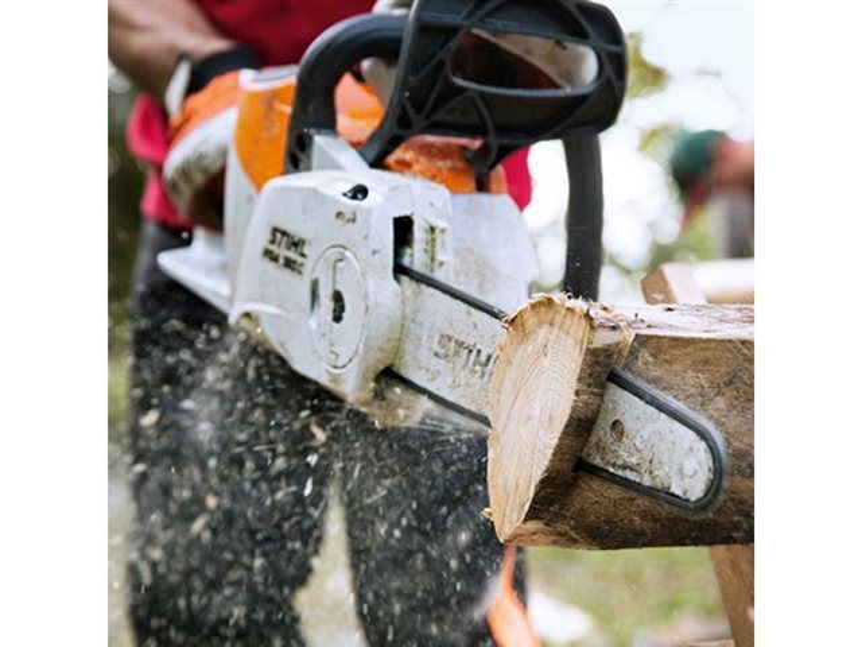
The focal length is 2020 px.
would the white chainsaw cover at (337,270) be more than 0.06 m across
yes
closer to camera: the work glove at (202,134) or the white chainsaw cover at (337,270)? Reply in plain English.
Of the two, the work glove at (202,134) and the white chainsaw cover at (337,270), the one nearest the camera is the white chainsaw cover.
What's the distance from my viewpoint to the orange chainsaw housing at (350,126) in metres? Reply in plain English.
Relative to the camera, the orange chainsaw housing at (350,126) sits at a depth of 1.48 m.
